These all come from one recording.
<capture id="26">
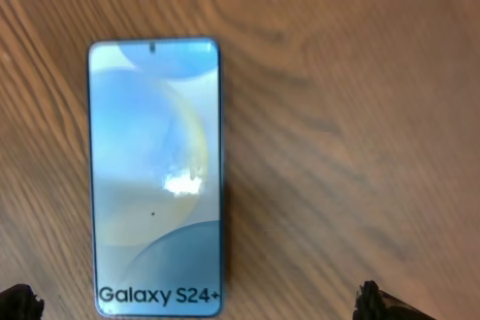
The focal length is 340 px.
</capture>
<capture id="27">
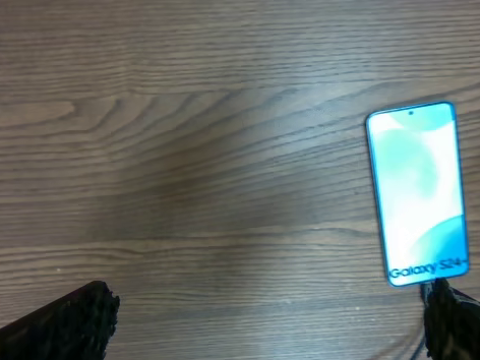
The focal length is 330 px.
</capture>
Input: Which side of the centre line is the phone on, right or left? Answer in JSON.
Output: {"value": "right"}
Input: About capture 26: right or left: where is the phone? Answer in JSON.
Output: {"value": "left"}
